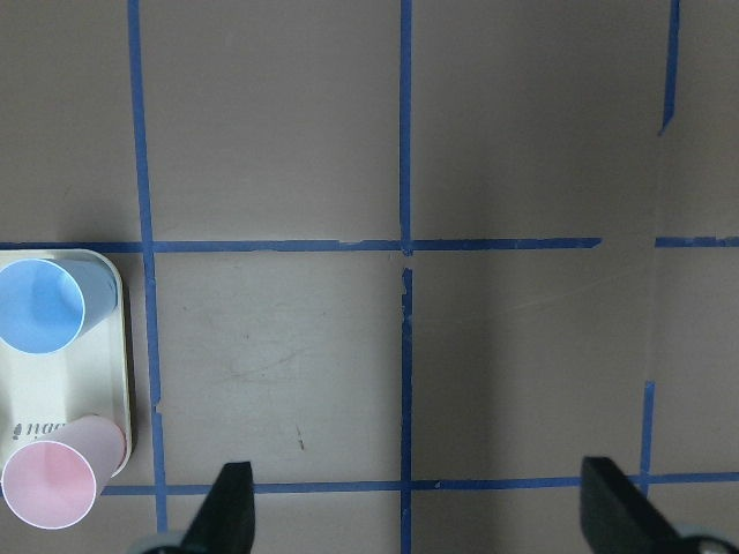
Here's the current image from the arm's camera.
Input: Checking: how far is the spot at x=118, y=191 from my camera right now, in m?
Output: 0.485 m or so.
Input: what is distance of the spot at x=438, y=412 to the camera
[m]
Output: That's 0.522 m.
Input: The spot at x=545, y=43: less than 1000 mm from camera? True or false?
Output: True
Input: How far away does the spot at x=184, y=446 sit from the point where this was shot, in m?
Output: It's roughly 0.519 m from the lens.
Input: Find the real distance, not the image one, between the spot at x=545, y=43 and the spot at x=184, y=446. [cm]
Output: They're about 50.5 cm apart.
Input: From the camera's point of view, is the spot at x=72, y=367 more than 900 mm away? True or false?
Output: False
